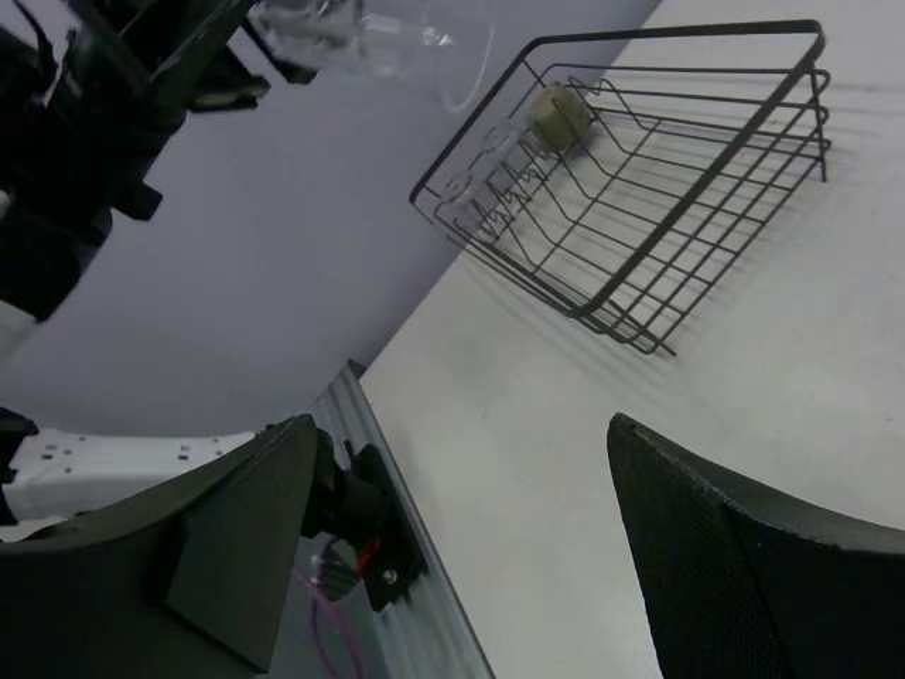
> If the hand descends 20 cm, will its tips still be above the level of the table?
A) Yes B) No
A
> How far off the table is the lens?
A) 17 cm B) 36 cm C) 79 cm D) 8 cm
B
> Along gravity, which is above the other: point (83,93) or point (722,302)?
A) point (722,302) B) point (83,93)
B
